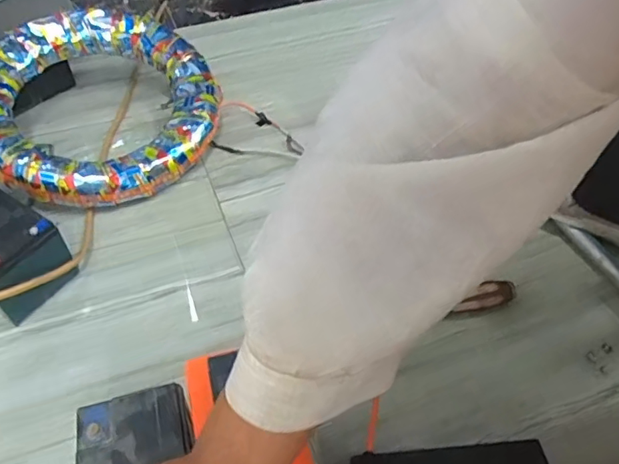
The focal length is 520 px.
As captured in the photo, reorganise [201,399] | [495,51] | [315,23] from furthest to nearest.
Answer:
[315,23] > [201,399] > [495,51]

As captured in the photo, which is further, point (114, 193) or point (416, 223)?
point (114, 193)

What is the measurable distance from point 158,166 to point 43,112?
12.67 inches

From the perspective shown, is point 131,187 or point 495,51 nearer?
point 495,51

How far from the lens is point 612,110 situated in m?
0.224

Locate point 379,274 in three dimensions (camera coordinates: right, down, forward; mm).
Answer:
(32, 19, 241)

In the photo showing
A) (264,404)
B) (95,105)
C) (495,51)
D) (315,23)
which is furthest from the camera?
(315,23)

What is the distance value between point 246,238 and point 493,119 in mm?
524

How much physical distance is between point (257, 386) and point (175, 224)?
49.7 cm

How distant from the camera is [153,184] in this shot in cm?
74.5

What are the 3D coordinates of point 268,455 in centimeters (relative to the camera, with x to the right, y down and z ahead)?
(-2.2, 11.9, 27.9)

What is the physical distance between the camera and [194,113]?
0.805 metres

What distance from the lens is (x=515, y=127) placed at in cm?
22.8

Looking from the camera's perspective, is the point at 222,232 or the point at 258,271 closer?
the point at 258,271

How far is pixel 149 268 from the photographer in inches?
27.16

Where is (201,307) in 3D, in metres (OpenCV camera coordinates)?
(-0.135, 0.094, 0.643)

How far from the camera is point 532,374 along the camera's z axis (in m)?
0.591

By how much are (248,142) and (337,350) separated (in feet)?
2.126

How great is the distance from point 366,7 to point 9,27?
2.355ft

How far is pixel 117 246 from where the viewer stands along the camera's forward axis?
0.712m

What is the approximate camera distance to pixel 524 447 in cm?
43.8

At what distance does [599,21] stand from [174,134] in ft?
2.167

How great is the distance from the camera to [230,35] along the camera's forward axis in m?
1.104
